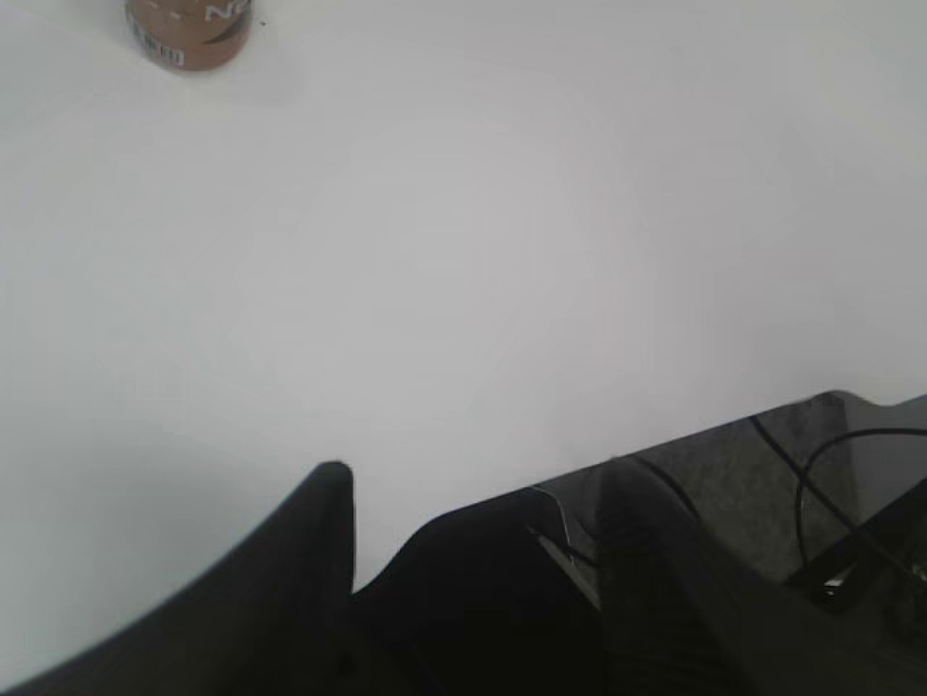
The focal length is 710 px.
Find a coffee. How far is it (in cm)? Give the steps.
Location: (189, 35)
Endpoints: (135, 35), (246, 35)
Span in pixels = 246 − 135 = 111 px
True span ≈ 4.8 cm
Distance = focal length × true span ÷ span in pixels = 710 × 4.8 ÷ 111 = 30.7 cm
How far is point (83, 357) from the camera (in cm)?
31.3
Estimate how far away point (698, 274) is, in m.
0.449
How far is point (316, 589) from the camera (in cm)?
9.4
